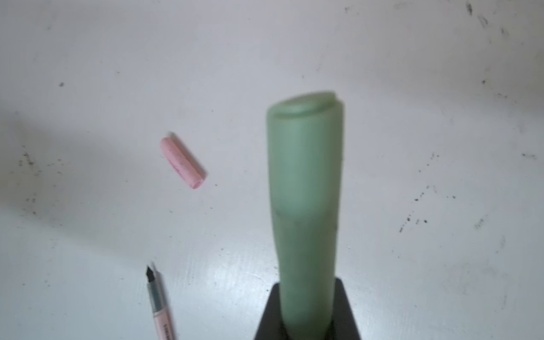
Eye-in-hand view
(1) am i right that the spot at (149, 43) is further from camera than the spot at (460, 199)
Solution: yes
(2) Judging from the image, how far is the spot at (224, 206) from the spot at (460, 199)?
Solution: 8.0 inches
(3) Estimate depth: the spot at (131, 223).
Solution: 13.0 inches
(4) how much behind the spot at (513, 317) is the spot at (224, 206)
Solution: 3.4 inches
(5) Which is closest to the camera between the spot at (493, 4) and the spot at (58, 58)?
Solution: the spot at (493, 4)
(6) Can you measure the spot at (493, 4) to the spot at (149, 43)?
Solution: 12.8 inches
(7) The spot at (513, 317) from the spot at (58, 58), distance?
Solution: 20.2 inches
